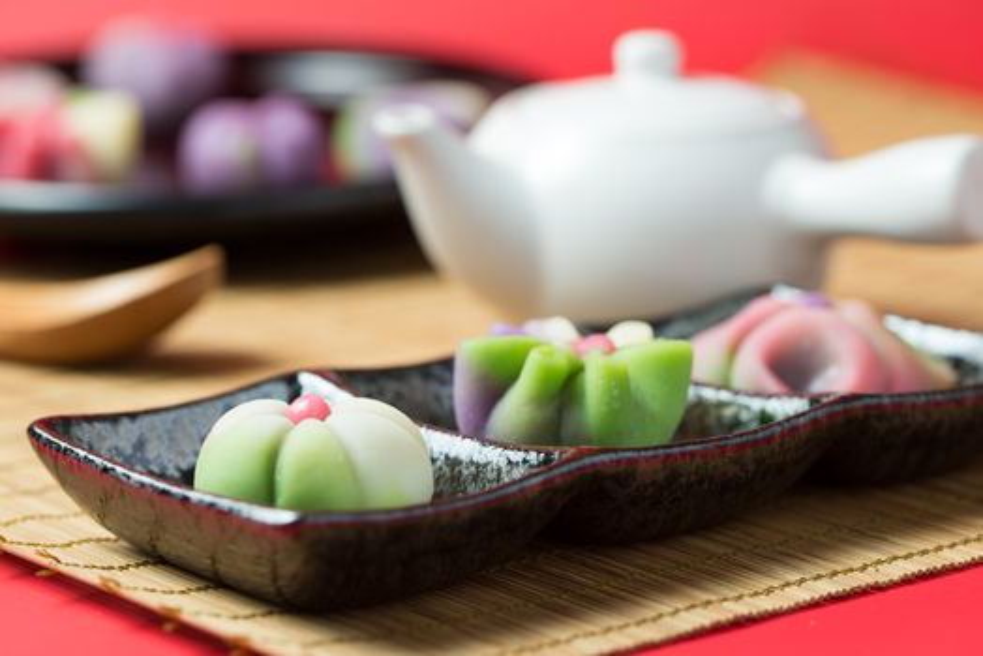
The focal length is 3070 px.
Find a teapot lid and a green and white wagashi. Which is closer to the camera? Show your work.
Teapot lid: pixel (648, 98), depth ≈ 73.1 cm
Green and white wagashi: pixel (317, 456), depth ≈ 54.9 cm
Compare the depths: 54.9 < 73.1
Closer to the camera: green and white wagashi
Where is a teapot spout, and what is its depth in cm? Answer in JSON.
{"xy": [464, 207], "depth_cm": 72.0}
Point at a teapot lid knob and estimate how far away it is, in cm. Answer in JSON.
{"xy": [648, 55], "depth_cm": 73.0}
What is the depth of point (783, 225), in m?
0.728
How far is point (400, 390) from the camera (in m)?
0.623
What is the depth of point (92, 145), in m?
0.839
